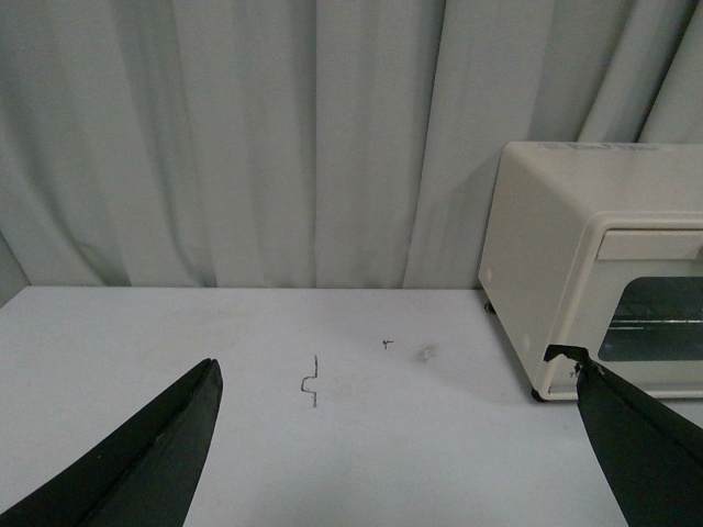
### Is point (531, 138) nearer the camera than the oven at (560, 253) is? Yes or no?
no

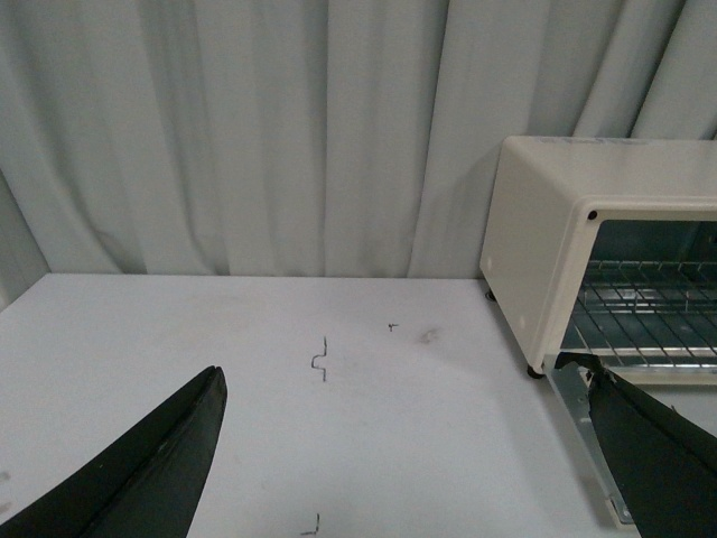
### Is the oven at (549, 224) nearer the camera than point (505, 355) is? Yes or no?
yes

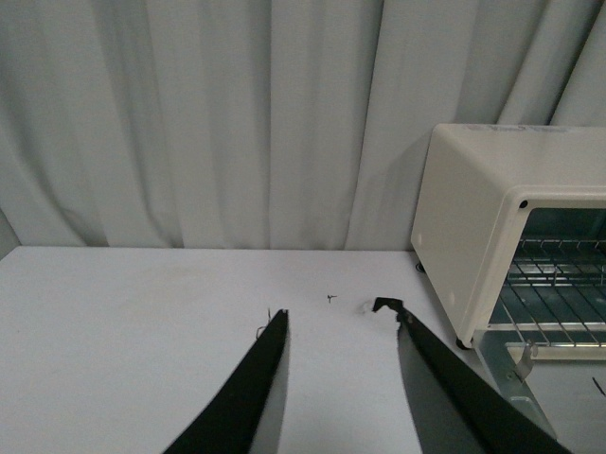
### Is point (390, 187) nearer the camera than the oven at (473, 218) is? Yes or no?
no

